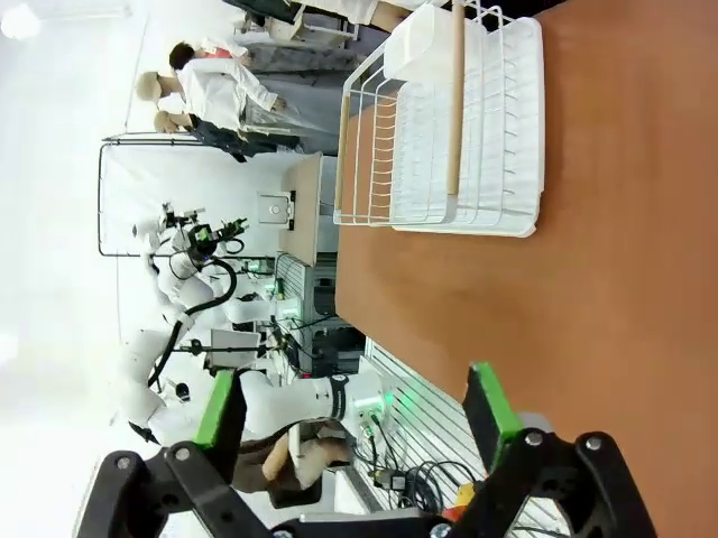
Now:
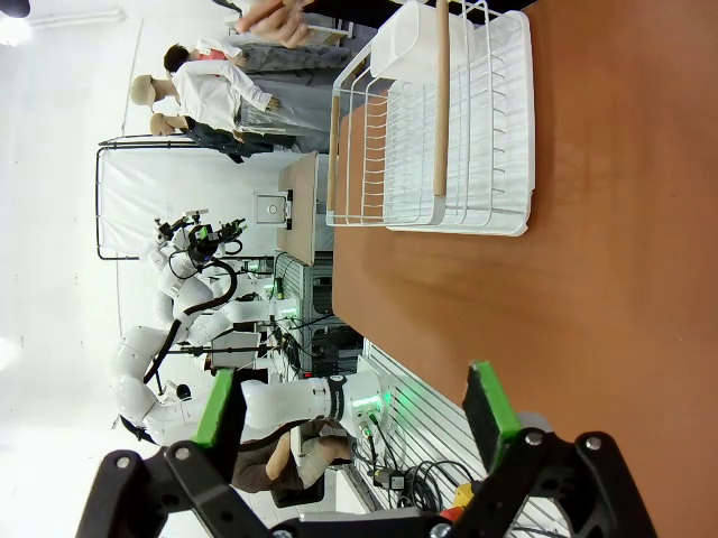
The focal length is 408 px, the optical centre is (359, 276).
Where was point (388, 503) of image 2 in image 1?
[388, 504]
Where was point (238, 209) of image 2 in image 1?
[240, 208]
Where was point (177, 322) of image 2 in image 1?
[179, 323]
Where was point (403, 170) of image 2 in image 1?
[411, 171]
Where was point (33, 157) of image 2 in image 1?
[35, 152]
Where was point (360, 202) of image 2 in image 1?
[368, 202]
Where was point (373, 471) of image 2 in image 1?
[373, 471]
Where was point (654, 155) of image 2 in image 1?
[661, 160]
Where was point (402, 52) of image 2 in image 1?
[416, 54]
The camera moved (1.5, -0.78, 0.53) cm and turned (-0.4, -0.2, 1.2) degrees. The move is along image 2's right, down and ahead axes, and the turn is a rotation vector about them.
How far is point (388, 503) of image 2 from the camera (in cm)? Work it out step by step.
Same point in image 1: (388, 504)
Lens distortion: too large to triangulate
Depth by eye ~ 101.6 cm
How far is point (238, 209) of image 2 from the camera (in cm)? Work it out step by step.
Same point in image 1: (240, 208)
Lens distortion: small
Corrected for the turn = (240, 208) rotated by (0.4, 0.2, -1.2) degrees = (240, 208)
Shift in x = 240 - 238 = 2 px, too small to triangulate
Depth by eye ~ 330.8 cm
